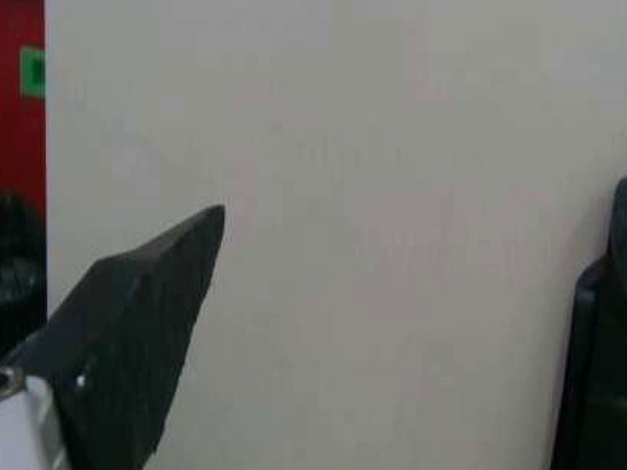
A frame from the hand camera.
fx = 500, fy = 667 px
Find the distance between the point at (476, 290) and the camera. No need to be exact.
40 cm, roughly.

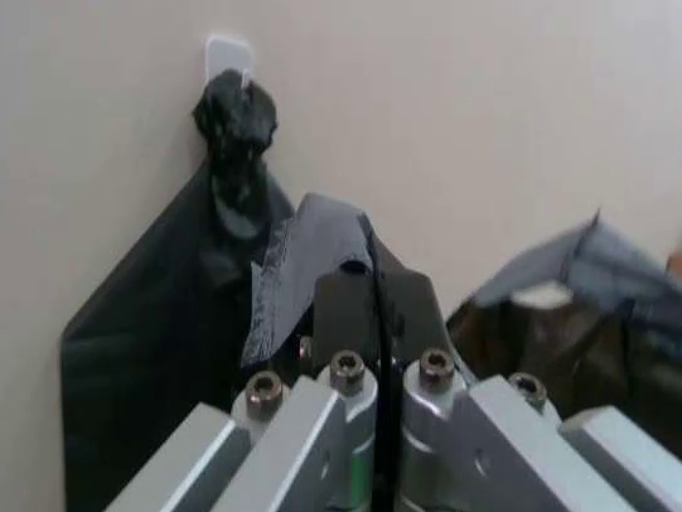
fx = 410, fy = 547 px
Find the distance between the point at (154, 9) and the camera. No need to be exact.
36 cm, roughly.

